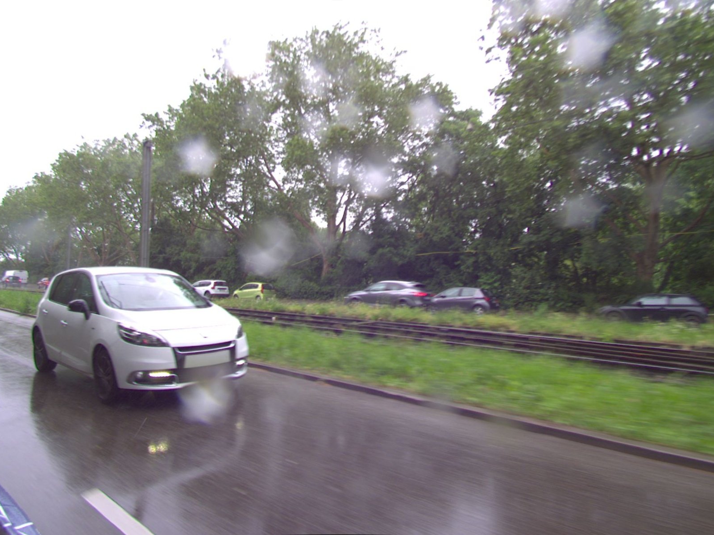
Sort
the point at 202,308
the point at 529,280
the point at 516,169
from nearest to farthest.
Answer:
1. the point at 202,308
2. the point at 516,169
3. the point at 529,280

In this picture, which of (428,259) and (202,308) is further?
(428,259)

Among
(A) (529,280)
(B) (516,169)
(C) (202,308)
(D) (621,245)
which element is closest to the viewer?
(C) (202,308)

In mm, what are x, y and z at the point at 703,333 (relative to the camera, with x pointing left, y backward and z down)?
(-8397, -11121, 1546)

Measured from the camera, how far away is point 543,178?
27511 millimetres

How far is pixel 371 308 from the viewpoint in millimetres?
17546

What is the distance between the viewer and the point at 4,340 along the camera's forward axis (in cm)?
993

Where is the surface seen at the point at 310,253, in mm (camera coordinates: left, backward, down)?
(4151, -39261, -1155)

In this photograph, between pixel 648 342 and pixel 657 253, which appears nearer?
pixel 648 342

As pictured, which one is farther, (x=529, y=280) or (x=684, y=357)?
(x=529, y=280)

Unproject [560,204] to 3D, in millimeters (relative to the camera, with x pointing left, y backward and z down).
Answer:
(-11690, -26107, -3550)

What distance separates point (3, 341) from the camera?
32.0 ft

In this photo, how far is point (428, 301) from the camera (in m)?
19.1

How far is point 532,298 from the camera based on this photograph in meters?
25.9

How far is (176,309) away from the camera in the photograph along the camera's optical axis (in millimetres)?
5923

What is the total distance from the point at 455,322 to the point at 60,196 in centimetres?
5489

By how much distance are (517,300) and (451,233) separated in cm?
553

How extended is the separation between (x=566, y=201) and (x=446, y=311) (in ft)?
61.6

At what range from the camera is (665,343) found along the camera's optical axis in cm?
1119

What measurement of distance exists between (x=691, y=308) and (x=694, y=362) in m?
10.9

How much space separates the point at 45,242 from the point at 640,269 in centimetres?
8223

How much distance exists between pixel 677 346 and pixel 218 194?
40.1 m

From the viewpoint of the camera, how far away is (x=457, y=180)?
31845 millimetres
